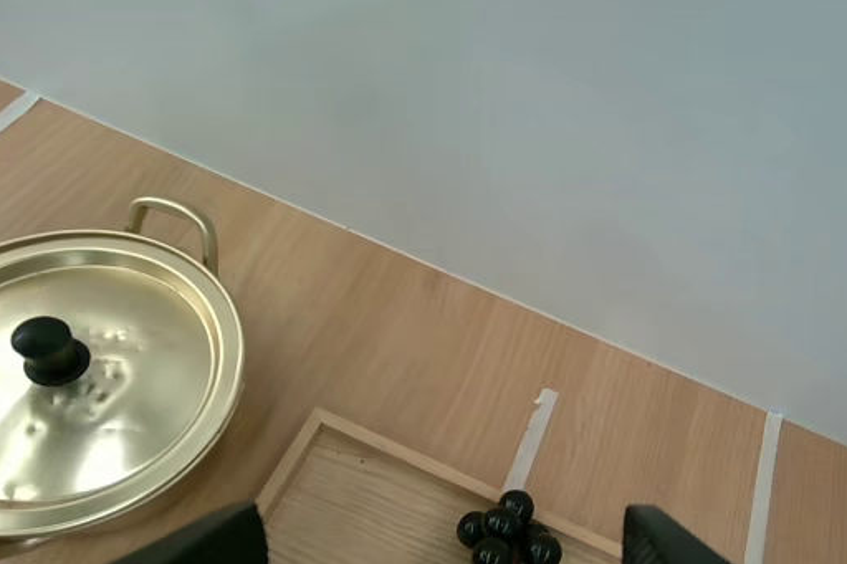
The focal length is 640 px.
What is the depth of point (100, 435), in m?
0.304
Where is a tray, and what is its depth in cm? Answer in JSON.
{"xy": [359, 510], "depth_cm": 37.5}
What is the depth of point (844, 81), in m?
0.278
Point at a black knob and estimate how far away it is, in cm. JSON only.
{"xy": [55, 359], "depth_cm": 29.7}
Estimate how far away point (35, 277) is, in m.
0.340
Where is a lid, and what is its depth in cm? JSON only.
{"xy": [113, 344], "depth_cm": 32.3}
